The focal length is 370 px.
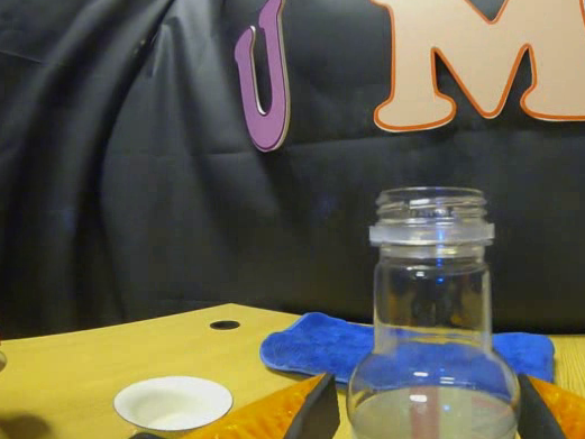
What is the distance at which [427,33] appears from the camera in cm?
46.9

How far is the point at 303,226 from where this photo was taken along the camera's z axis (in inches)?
25.74

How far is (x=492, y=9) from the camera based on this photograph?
40.8cm

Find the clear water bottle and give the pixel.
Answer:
(432, 422)

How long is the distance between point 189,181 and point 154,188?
0.520 ft

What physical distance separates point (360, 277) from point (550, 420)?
1.685 feet

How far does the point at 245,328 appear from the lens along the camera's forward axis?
0.63 meters

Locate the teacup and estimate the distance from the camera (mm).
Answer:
[174,402], 236 mm

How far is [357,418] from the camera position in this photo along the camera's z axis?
0.354 feet

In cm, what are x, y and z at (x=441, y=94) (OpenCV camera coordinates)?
(20.4, -21.2, 46.2)

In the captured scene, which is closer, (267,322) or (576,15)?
(576,15)

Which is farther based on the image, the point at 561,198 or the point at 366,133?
the point at 366,133

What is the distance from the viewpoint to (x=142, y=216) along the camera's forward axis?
98.6 centimetres

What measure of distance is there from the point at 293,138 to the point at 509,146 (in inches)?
15.04

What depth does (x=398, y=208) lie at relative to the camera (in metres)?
0.11

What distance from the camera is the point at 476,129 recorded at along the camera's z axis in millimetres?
441

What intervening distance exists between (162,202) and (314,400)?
3.079ft

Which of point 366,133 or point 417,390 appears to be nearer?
point 417,390

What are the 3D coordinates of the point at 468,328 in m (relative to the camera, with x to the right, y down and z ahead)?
(0.055, 0.041, 0.101)
